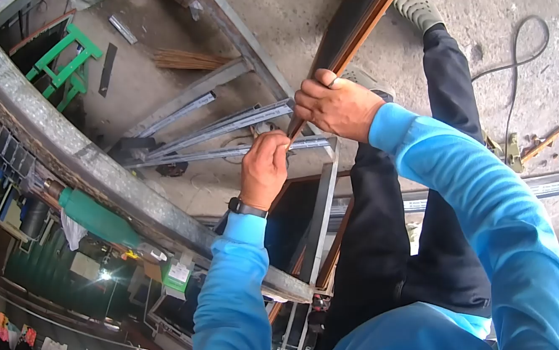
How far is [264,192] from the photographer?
44.2 centimetres

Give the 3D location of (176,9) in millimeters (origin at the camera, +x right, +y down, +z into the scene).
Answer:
(-421, -662, 827)

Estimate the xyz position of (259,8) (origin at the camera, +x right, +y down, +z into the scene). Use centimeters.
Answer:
(-7.1, -57.7, 76.6)

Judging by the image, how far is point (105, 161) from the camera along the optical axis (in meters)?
0.37

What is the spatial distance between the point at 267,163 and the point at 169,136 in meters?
1.38

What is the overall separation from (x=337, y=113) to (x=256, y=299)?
0.33 meters

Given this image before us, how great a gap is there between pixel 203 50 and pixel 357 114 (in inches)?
34.70

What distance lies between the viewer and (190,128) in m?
1.49

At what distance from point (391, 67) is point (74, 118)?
199.1 centimetres

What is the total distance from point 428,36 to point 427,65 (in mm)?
108

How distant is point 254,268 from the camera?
0.43 m

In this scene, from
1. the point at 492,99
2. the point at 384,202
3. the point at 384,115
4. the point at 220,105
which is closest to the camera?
the point at 384,115

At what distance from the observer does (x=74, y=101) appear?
131.6 centimetres

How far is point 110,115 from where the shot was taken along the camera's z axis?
1.58m

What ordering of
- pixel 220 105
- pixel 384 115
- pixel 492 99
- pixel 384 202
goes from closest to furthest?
pixel 384 115 → pixel 384 202 → pixel 492 99 → pixel 220 105

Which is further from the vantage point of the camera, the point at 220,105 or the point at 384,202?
the point at 220,105

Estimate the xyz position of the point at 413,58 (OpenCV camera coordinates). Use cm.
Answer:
(47.2, -40.7, 75.4)

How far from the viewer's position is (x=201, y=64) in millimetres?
1020

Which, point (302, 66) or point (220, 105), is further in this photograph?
point (220, 105)

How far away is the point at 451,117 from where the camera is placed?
1.558 feet

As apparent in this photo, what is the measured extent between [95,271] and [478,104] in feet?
27.20

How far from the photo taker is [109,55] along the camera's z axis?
41.77 inches

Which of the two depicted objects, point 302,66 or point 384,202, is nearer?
point 384,202
